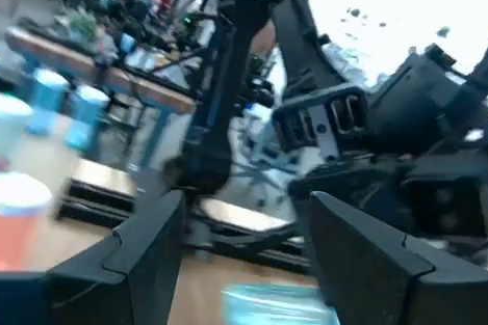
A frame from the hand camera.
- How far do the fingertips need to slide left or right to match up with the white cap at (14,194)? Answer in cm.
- 10.8cm left
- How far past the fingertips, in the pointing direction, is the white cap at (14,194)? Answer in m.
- roughly 0.043m
